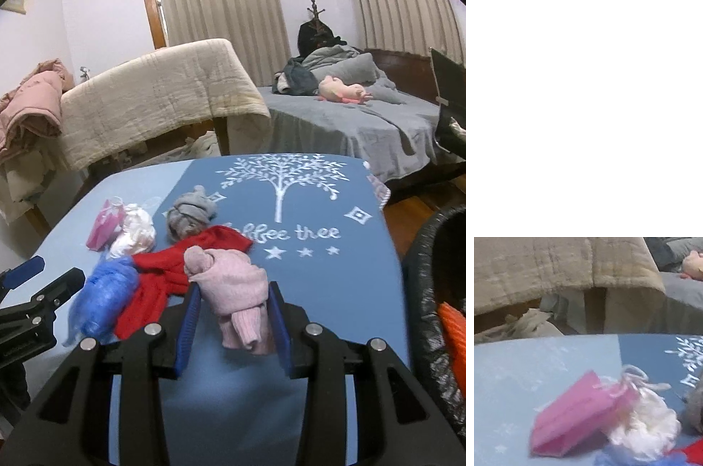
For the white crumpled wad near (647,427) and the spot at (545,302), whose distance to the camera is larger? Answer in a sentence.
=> Ranking the white crumpled wad near (647,427) and the spot at (545,302) by depth, the farther comes out as the spot at (545,302).
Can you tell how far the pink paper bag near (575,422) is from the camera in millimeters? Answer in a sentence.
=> From the look of it, the pink paper bag near (575,422) is 186 millimetres from the camera.
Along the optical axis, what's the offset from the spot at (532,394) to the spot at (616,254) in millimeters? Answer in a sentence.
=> The spot at (616,254) is more remote from the camera than the spot at (532,394) by 360 millimetres.
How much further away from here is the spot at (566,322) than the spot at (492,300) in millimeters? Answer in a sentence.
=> The depth gap between the spot at (492,300) and the farther spot at (566,322) is 1467 millimetres.
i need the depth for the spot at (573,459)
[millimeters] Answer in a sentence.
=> The spot at (573,459) lies at roughly 194 millimetres from the camera.
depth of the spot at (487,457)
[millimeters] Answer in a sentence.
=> The camera sees the spot at (487,457) at a depth of 200 millimetres.
